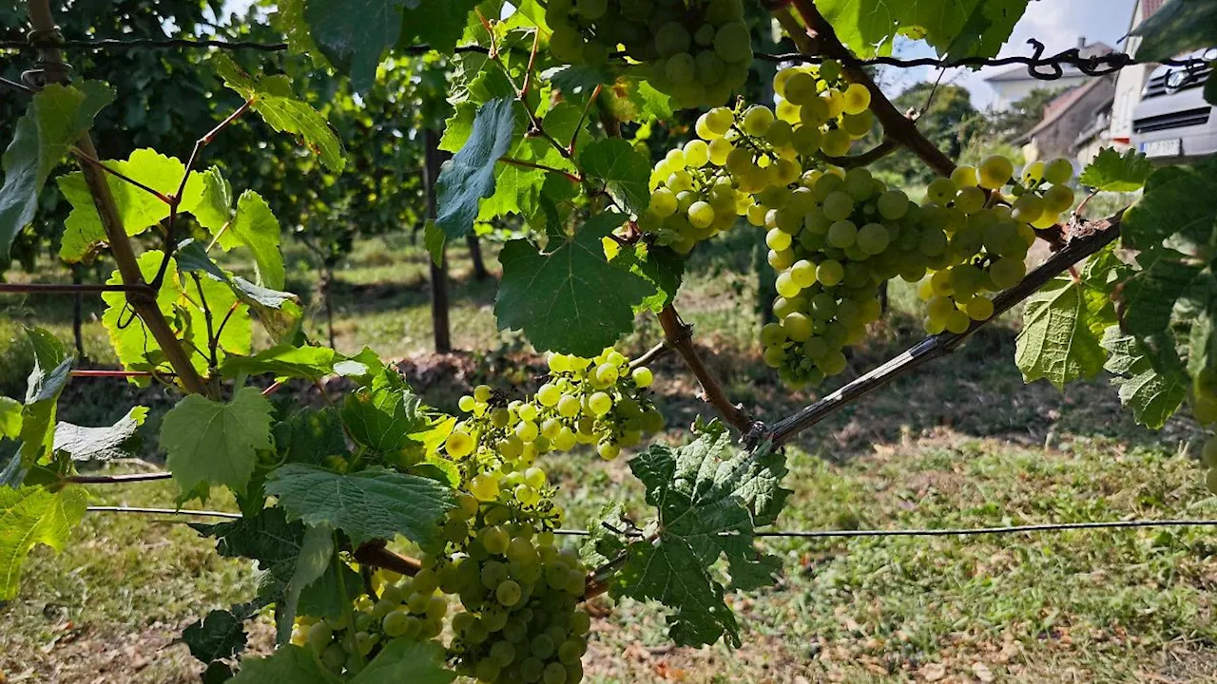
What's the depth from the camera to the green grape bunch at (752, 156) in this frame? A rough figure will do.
59 centimetres
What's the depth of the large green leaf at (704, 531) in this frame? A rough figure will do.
68 centimetres
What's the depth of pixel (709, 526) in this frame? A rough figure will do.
68 centimetres
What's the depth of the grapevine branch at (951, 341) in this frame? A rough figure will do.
61 centimetres
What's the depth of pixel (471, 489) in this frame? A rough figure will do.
68 centimetres
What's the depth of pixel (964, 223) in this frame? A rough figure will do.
57 centimetres
